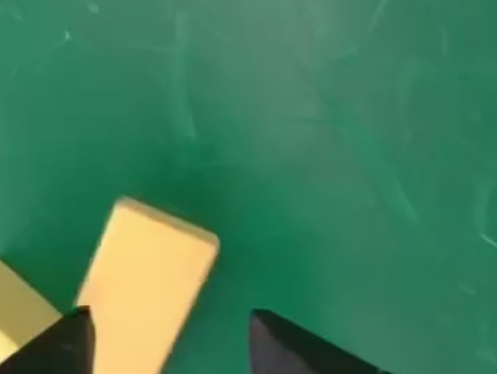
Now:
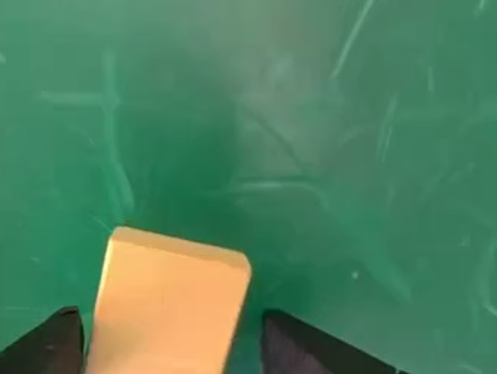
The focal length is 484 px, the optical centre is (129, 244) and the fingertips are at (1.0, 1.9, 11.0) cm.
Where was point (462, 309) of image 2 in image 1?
[461, 236]
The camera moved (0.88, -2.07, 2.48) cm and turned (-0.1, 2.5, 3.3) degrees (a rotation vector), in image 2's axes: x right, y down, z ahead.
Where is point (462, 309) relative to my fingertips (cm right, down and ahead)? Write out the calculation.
Same point in image 1: (461, 236)
Lens distortion: small
With the camera's turn undone = (461, 236) rotated by (0.1, -2.5, -3.3) degrees = (430, 217)
Parallax in y = 217 − 309 = -92 px
Pixels from centre = 217 − 244 = -27 px
Depth = (focal length × move down − pixels from centre × move ahead) / parallax = (484 × (-2.07) − (-27) × 2.48) / (-92) = (-1001.88 − (-66.96)) / (-92) = -934.92 / (-92) = 10.2 cm
Right of the camera = (x − centre x) × depth / focal length = (462 − 129) × 10.2 / 484 = 7.0 cm
Down from the camera = (y − centre y) × depth / focal length = (309 − 244) × 10.2 / 484 = 1.4 cm
Offset = (right, down, depth) − fingertips = (7.0, 1.4, 10.2) − (1.0, 1.9, 11.0) = (6.0, -0.5, -0.8) cm
Between the fingers? no
